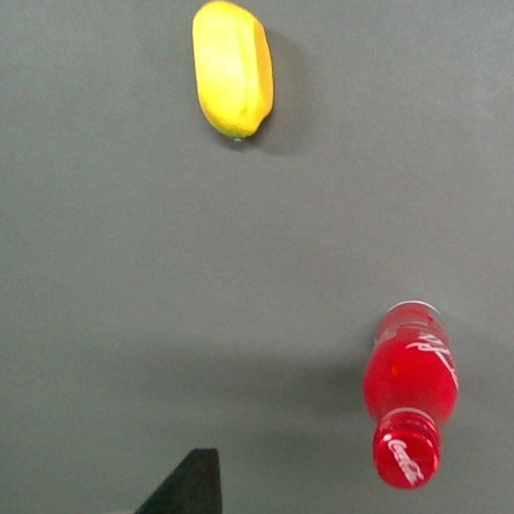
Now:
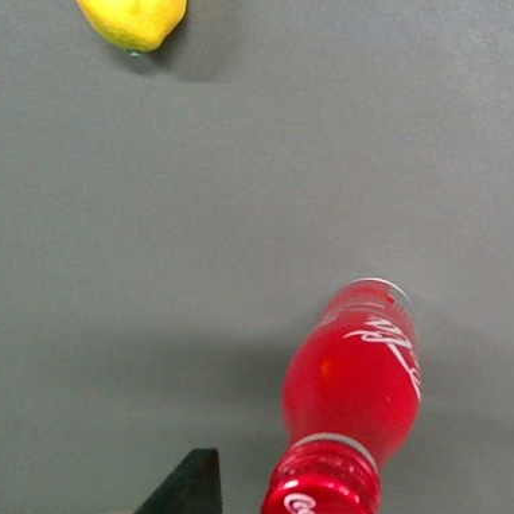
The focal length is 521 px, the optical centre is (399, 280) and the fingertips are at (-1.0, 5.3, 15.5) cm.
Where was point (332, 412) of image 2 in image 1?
[405, 396]
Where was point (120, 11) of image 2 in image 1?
[233, 114]
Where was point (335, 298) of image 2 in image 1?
[388, 317]
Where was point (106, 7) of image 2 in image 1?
[224, 111]
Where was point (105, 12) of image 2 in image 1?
[222, 115]
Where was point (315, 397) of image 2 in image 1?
[390, 389]
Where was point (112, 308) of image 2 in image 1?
[206, 328]
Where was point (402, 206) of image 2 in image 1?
[437, 244]
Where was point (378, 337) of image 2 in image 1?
[429, 347]
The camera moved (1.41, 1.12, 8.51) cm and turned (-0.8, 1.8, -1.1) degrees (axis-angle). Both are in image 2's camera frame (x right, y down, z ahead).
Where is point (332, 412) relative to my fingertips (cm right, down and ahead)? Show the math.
Same point in image 1: (405, 396)
Lens distortion: small
Corrected for the turn = (405, 396) rotated by (0.8, -1.8, 1.1) degrees = (386, 388)
Disparity in x = 386 - 332 = 54 px
Pixels from centre = 386 - 399 = -13 px
Depth = (focal length × move right - pixels from centre × move ahead) / disparity = (521 × 1.41 - (-13) × 8.51) / 54 = (734.61 - (-110.63)) / 54 = 845.24 / 54 = 15.7 cm
Right of the camera = (x - centre x) × depth / focal length = (332 - 399) × 15.7 / 521 = -2.0 cm
Down from the camera = (y - centre y) × depth / focal length = (412 - 280) × 15.7 / 521 = 4.0 cm
Offset = (right, down, depth) - fingertips = (-2.0, 4.0, 15.7) - (-1.0, 5.3, 15.5) = (-1.0, -1.3, 0.2) cm
If I closed now, would that point be between the fingertips? maybe
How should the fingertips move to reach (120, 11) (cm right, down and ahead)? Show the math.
Same point in image 1: (233, 114)
Lens distortion: small
Corrected for the turn = (233, 114) rotated by (0.8, -1.8, 1.1) degrees = (217, 101)
Disparity in x = 217 - 120 = 97 px
Pixels from centre = 217 - 399 = -182 px
Depth = (focal length × move right - pixels from centre × move ahead) / disparity = (521 × 1.41 - (-182) × 8.51) / 97 = (734.61 - (-1548.82)) / 97 = 2283.43 / 97 = 23.5 cm
Right of the camera ≈ -12.8 cm
Down from the camera ≈ -12.3 cm
Offset = (right, down, depth) - fingertips = (-12.8, -12.3, 23.5) - (-1.0, 5.3, 15.5) = (-11.8, -17.6, 8.0) cm
If I closed now, would that point be between the fingertips? no
